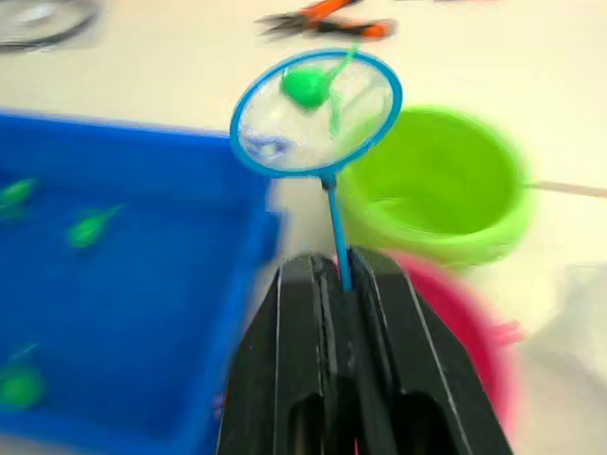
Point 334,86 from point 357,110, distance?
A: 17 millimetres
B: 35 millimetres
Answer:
A
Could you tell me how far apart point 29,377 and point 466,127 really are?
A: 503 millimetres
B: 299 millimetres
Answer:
B
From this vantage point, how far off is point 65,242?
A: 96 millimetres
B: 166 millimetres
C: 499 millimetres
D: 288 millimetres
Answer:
D
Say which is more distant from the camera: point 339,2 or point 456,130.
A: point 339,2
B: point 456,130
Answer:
A
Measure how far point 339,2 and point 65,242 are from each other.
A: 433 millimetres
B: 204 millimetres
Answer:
A
